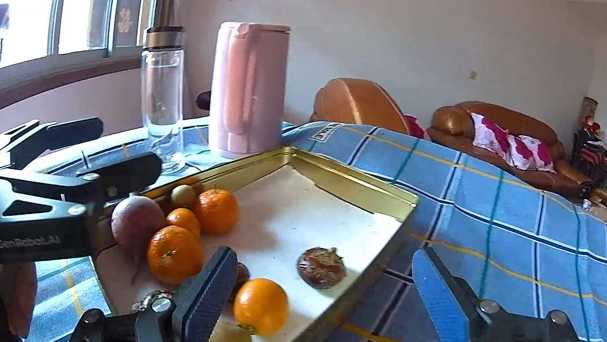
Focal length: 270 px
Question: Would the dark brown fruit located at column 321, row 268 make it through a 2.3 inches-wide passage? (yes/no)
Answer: yes

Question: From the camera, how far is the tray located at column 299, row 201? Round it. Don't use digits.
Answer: thirteen inches

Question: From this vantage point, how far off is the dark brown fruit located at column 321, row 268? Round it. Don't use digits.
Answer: eight inches

